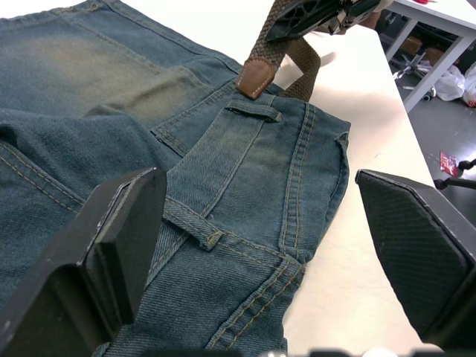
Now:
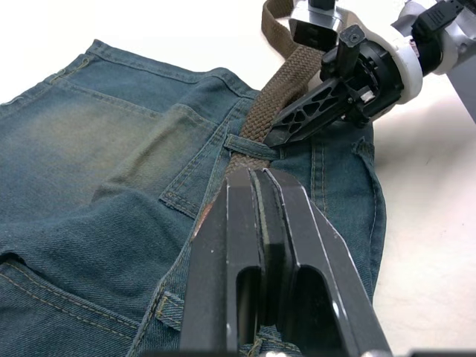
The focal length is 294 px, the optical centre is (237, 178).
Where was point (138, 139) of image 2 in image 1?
[136, 81]
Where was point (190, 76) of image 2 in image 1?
[191, 45]
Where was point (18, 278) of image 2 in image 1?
[5, 154]
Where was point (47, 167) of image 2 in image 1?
[42, 81]
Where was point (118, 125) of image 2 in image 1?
[118, 65]
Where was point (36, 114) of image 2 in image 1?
[36, 36]
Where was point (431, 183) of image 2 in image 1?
hidden
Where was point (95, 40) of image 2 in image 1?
out of view
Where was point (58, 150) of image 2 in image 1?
[56, 71]
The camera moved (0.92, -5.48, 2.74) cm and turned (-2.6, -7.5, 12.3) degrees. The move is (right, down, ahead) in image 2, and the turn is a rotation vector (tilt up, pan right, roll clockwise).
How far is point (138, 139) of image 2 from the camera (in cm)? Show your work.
Match in image 1: (136, 81)
Lens distortion: small
Without the rotation = (136, 81) rotated by (2.6, 7.5, -12.3) degrees = (157, 90)
Disparity in y = 90 − 139 = -49 px
Pixels from centre = 90 − 178 = -88 px
Depth = (focal length × move down − pixels from centre × move ahead) / disparity = (294 × (-5.48) − (-88) × 2.74) / (-49) = (-1611.12 − (-241.12)) / (-49) = -1370 / (-49) = 28.0 cm
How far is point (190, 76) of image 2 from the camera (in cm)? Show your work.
Match in image 1: (191, 45)
Lens distortion: small
Without the rotation = (191, 45) rotated by (2.6, 7.5, -12.3) degrees = (200, 40)
Disparity in y = 40 − 76 = -36 px
Pixels from centre = 40 − 178 = -138 px
Depth = (focal length × move down − pixels from centre × move ahead) / disparity = (294 × (-5.48) − (-138) × 2.74) / (-36) = (-1611.12 − (-378.12)) / (-36) = -1233 / (-36) = 34.2 cm
